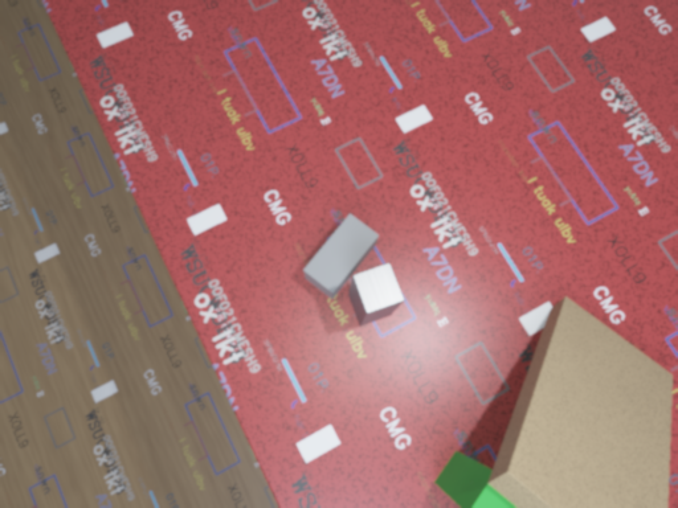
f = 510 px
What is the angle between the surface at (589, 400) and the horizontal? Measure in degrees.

35

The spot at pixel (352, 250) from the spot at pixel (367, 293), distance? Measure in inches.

3.2

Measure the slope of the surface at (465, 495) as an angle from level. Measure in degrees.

90

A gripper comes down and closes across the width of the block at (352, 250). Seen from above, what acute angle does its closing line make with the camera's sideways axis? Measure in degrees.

34

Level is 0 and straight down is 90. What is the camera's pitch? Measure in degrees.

76

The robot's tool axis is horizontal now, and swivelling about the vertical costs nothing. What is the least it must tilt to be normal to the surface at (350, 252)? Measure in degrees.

90

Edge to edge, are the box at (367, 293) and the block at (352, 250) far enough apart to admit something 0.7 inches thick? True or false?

false

